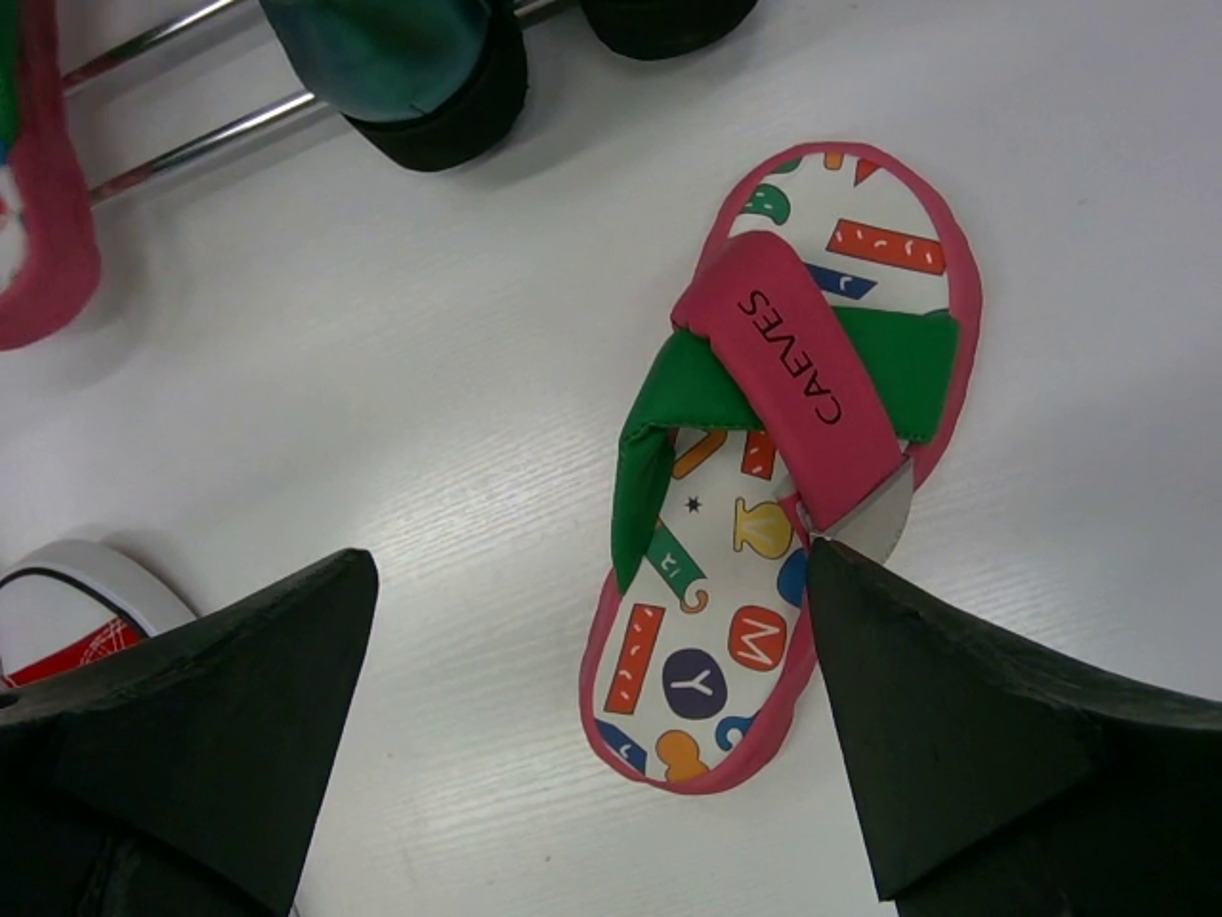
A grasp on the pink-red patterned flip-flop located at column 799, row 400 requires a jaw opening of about 9.7 cm.
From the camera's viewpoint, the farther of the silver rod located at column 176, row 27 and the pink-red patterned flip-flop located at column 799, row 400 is the silver rod.
